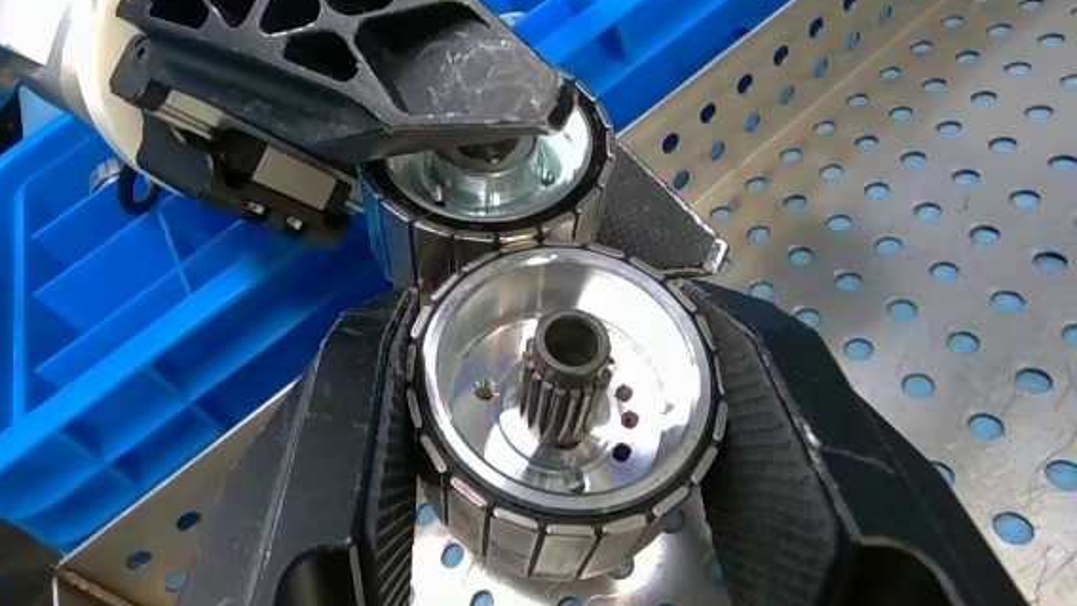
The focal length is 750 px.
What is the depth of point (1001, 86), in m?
0.206
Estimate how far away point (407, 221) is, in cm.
10.1
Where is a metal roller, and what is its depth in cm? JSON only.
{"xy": [557, 411], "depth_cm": 7.9}
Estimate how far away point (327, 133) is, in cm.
8.8
